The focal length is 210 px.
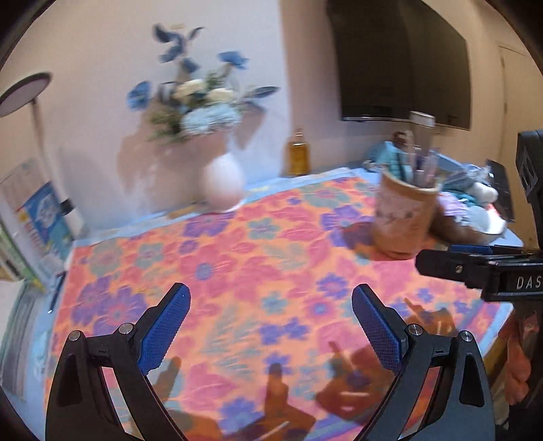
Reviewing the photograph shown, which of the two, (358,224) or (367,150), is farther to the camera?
(367,150)

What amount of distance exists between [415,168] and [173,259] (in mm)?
409

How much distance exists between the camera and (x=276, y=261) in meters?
0.306

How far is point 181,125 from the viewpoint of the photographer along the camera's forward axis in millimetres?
317

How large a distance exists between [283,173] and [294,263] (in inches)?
13.13

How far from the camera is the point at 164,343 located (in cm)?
7.5

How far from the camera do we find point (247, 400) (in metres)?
0.151

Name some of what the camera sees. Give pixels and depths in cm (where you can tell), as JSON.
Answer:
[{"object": "white vase", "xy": [222, 185], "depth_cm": 38.9}, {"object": "tan holder", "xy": [404, 217], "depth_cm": 23.4}, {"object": "dark television", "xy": [404, 61]}, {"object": "round-headed lamp", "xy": [24, 90]}, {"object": "amber bottle", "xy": [299, 152], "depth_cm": 51.6}, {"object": "floral tablecloth", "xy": [257, 258], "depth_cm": 31.5}]

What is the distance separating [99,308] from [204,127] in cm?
35.9

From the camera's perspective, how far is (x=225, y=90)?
31.7 cm

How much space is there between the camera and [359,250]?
301 millimetres

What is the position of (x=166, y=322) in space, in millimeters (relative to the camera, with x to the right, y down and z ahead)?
(-47, 45, 81)

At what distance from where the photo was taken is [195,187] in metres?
0.501

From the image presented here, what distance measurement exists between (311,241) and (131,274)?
319 mm

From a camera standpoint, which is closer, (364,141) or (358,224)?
(358,224)

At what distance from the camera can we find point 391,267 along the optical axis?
261 millimetres

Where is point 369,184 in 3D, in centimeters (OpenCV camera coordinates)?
(24.3, -10.3, 45.7)

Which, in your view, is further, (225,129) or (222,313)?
(225,129)
